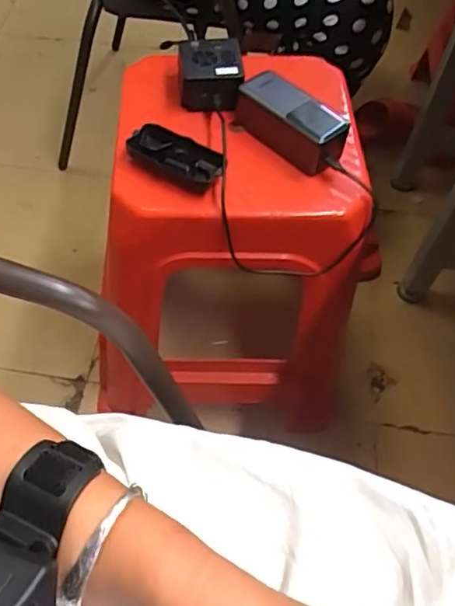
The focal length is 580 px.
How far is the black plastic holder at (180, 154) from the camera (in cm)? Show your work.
Opposite edges: (130, 135), (218, 177)
Real size ~ 10.7 cm
Size in the image = sqrt((218 - 130)**2 + (177 - 135)**2) = 98 px
Depth = focal length * real size / size in the image = 580 * 10.7 / 98 = 63.3 cm
